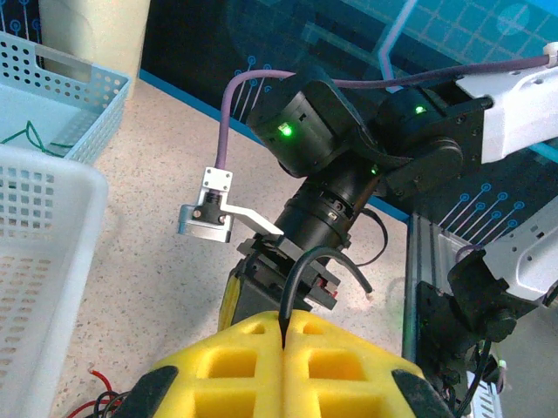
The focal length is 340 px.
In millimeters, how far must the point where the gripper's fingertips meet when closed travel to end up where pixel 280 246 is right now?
140

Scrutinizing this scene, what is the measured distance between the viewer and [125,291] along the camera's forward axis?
368mm

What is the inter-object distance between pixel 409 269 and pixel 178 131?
492mm

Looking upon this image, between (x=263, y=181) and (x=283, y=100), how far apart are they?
0.377 meters

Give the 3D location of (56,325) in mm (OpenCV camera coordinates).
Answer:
(-146, 76, 220)

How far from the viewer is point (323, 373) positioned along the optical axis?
0.073 m

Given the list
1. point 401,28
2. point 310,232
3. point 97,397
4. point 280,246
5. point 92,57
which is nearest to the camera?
point 280,246

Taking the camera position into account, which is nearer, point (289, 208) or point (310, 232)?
point (310, 232)

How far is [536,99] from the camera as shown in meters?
0.241

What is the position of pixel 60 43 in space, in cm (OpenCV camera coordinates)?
(-34.8, -26.3, 53.5)

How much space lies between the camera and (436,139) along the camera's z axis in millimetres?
242

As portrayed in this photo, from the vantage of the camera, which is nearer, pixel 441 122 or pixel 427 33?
pixel 441 122

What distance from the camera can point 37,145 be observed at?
0.467m

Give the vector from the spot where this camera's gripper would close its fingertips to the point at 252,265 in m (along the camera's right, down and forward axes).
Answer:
(-0.021, 0.008, 0.160)

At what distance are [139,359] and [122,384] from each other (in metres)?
0.025

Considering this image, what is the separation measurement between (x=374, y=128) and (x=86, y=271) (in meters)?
0.259

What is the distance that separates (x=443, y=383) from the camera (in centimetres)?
42.4

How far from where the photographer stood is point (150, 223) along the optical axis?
0.450 m

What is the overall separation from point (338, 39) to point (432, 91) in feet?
1.342

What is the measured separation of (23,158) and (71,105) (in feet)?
0.986

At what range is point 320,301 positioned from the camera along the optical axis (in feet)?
0.807

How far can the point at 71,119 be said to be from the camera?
0.539 m

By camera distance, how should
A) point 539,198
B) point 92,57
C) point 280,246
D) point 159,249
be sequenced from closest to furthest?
1. point 280,246
2. point 159,249
3. point 92,57
4. point 539,198

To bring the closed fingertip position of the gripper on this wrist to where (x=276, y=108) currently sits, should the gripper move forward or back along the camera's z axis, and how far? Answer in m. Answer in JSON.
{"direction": "forward", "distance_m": 0.151}

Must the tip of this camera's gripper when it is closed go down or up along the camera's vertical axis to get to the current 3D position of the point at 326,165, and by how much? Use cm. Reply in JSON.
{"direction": "up", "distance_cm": 6.7}

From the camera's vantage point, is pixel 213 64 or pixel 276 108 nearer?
pixel 276 108

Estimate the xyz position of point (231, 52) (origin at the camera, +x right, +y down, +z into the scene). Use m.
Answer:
(-0.099, -0.324, 0.702)
